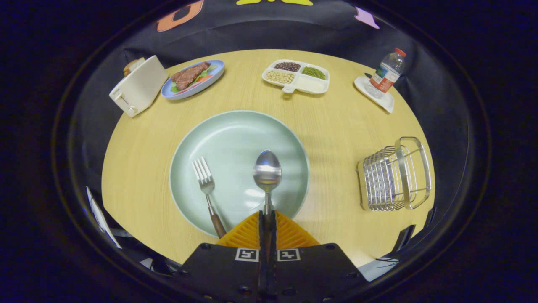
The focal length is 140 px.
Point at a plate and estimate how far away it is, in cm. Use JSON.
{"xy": [230, 138], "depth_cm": 20.3}
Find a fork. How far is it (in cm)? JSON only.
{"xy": [202, 171], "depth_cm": 17.9}
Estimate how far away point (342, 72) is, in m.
0.321
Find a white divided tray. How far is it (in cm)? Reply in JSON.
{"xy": [309, 84], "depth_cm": 25.9}
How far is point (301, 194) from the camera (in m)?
0.162
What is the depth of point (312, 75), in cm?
27.9
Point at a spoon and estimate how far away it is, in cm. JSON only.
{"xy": [267, 171], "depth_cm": 17.8}
